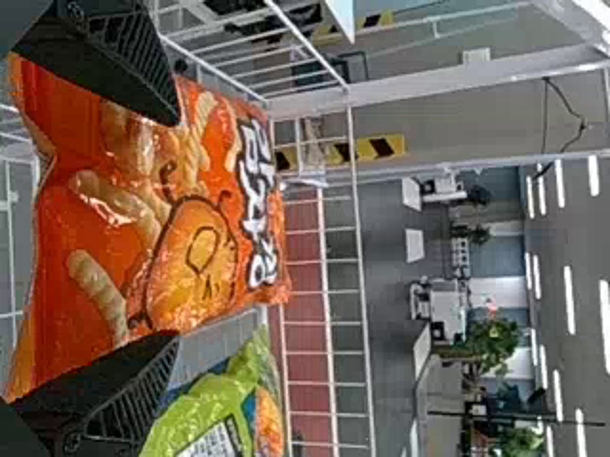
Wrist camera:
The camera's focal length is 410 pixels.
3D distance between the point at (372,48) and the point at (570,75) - 0.9 m.
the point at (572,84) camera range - 1.7 m.
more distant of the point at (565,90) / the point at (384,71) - The point at (384,71).
